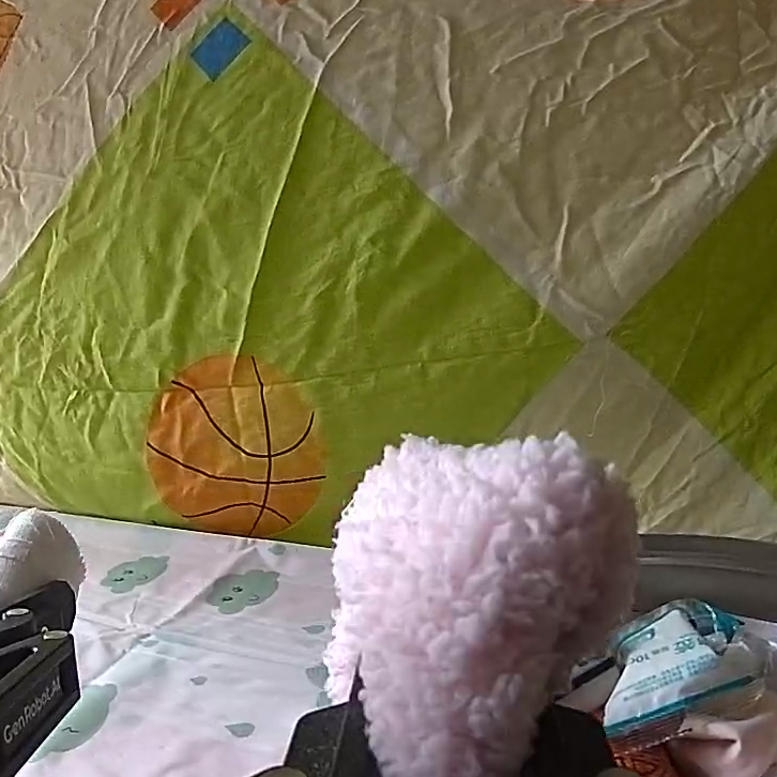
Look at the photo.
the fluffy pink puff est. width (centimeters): 4
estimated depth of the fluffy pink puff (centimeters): 9
